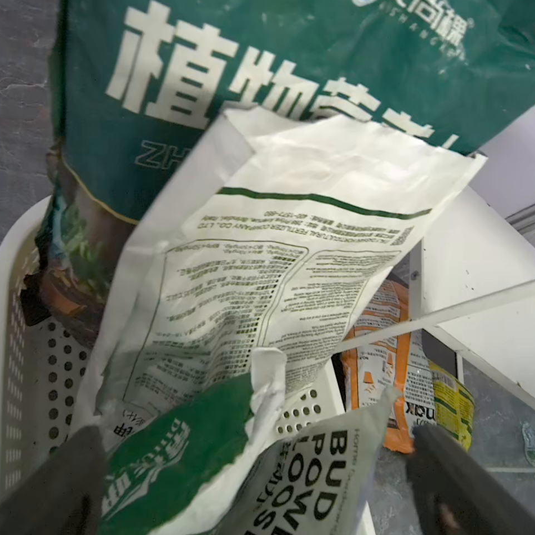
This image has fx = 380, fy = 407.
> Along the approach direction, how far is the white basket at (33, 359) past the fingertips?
14.6 cm.
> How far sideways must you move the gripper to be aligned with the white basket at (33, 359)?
16.4 cm to the left.
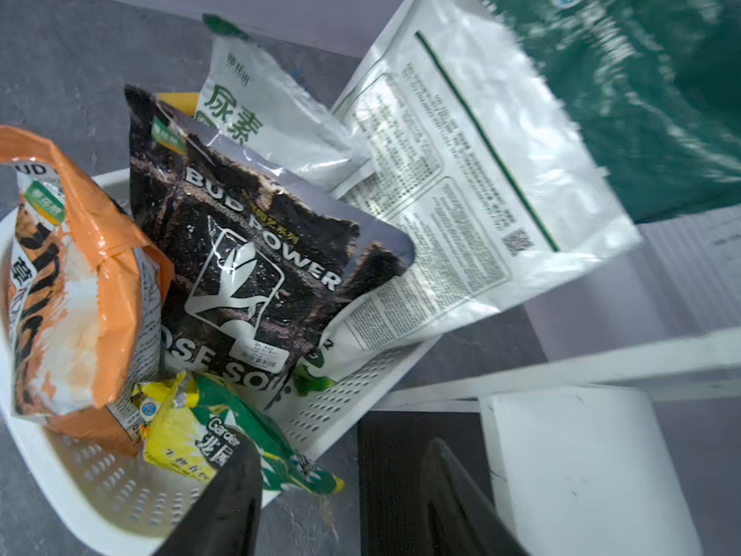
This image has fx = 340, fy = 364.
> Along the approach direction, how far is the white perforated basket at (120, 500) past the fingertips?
6.2 cm.
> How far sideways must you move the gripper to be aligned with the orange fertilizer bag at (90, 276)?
11.6 cm to the left.
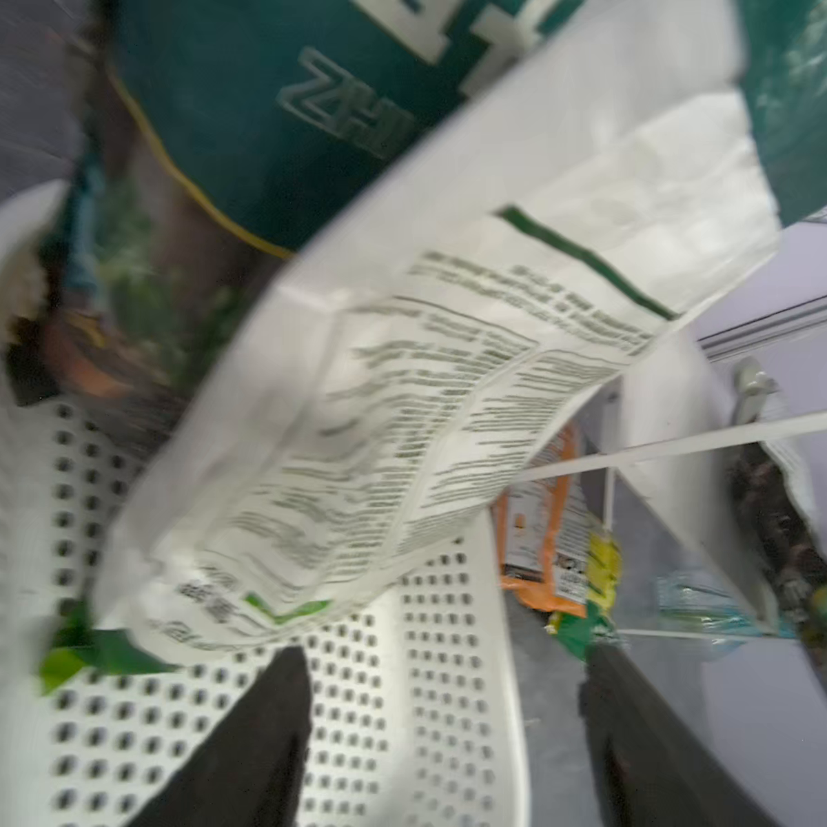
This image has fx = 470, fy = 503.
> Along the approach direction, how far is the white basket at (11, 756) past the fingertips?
4.5 cm.
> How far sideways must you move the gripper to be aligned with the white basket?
17.2 cm to the left.
